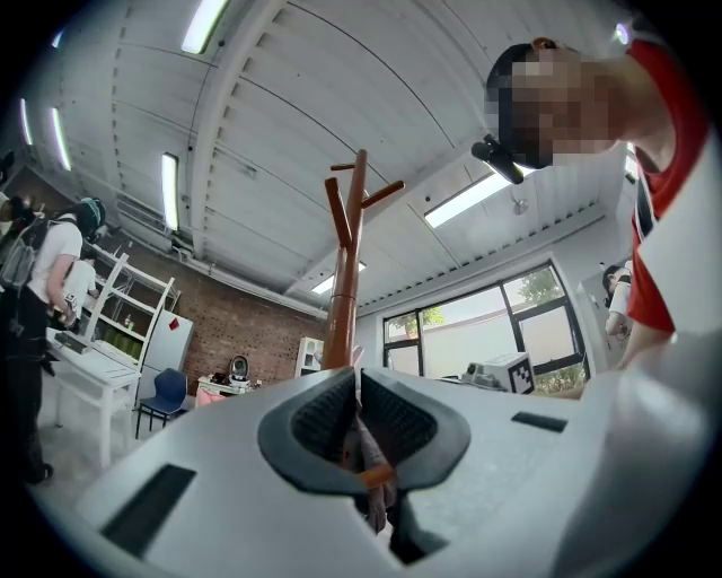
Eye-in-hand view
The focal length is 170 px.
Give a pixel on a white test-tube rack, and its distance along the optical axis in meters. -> I can't tell, because I don't see any white test-tube rack.
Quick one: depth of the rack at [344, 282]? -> In camera coordinates, the rack at [344, 282] has a depth of 0.21 m.
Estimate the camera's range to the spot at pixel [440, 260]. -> Measured from the camera, the spot at pixel [440, 260] is 2.68 m away.
